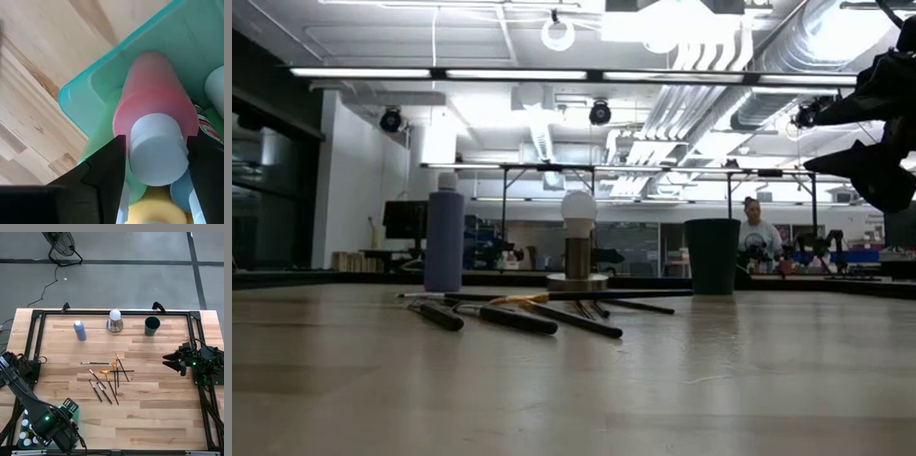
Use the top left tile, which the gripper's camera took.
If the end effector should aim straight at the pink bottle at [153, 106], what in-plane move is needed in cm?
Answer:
Left: 0.2 cm; up: 2.2 cm
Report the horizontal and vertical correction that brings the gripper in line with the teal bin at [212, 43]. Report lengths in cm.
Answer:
Right: 7.1 cm; up: 5.3 cm
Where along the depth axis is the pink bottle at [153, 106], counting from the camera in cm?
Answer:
10.7 cm
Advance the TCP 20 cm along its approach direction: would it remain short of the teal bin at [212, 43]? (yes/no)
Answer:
No
